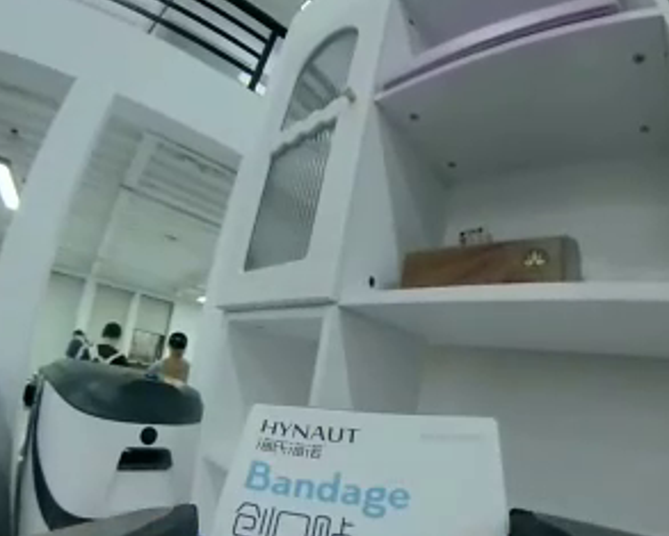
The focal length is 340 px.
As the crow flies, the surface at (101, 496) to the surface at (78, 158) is 58.7 inches.
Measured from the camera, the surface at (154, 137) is 83.1 inches away.
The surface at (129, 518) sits 2.4 inches from the camera.
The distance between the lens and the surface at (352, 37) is 24.8 inches.
